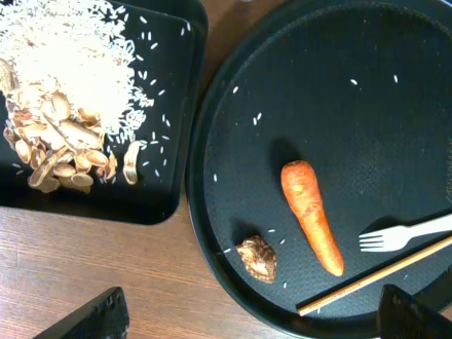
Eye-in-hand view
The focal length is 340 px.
Would the right arm have the shorter reach to the black tray @ [411, 138], if arms stood at the photo's left and right edges?
Answer: Yes
Which side of the black tray @ [411, 138] would you tap to send it away from the middle of the picture, left or right?
Answer: Left
